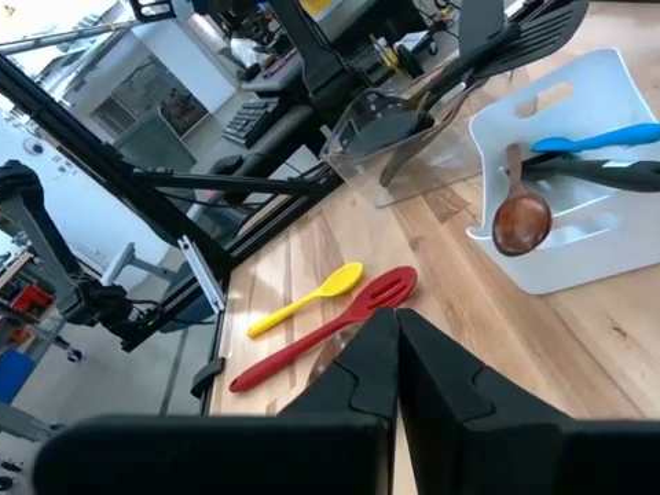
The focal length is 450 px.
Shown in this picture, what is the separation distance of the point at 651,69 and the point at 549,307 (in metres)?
0.301

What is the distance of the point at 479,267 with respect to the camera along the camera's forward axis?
0.419m

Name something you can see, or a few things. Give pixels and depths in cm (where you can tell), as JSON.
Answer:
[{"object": "wooden spoon", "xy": [521, 212], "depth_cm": 29.4}, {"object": "blue spoon", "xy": [597, 138]}]

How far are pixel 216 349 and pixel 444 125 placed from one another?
448 mm

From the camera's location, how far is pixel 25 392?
3.838 metres

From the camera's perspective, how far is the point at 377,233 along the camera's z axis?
59.0 cm

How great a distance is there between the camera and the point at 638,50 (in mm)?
477

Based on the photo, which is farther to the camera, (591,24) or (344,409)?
(591,24)

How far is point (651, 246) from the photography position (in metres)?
0.289

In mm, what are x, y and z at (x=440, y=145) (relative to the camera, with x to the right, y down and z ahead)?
(132, -122, 525)

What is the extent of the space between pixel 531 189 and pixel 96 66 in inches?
230.91

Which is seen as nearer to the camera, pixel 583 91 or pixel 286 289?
pixel 583 91

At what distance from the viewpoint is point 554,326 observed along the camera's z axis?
1.062 ft

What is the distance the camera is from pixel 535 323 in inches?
13.24

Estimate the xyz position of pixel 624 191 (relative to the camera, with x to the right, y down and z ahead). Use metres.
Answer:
(0.176, -0.033, 0.257)

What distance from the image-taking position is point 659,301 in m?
0.283

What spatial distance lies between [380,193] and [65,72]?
18.677 ft

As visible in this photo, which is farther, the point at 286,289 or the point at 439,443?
the point at 286,289
